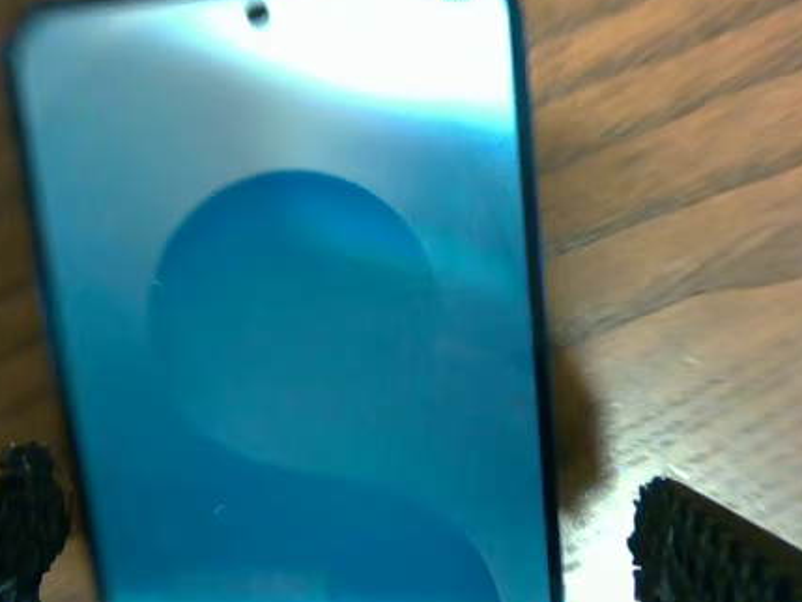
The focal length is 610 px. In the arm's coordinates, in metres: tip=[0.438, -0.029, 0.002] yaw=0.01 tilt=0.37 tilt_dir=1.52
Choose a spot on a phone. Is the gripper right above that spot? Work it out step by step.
Phone: at (273, 124)
Spot straight below the gripper: (344, 503)
Gap right in the picture ≈ -0.010 m
Gap up in the picture ≈ 0.059 m
Picture right, in the arm's axes = (cos(yaw), sin(yaw)) = (cos(0.01), sin(0.01)) = (1.000, 0.010)
Picture up, in the arm's axes = (-sin(yaw), cos(yaw)) = (-0.010, 1.000)
Move = gap right * picture right + gap up * picture up = -0.010 * (1.000, 0.010) + 0.059 * (-0.010, 1.000) = (-0.011, 0.059) m
Goal = tip + move = (0.438, -0.029) + (-0.011, 0.059) = (0.427, 0.030) m
Distance to move = sqrt((-0.011)^2 + 0.059^2) = 0.060 m
Lined up (within 0.02 m)? 0.060 >= 0.02, so no
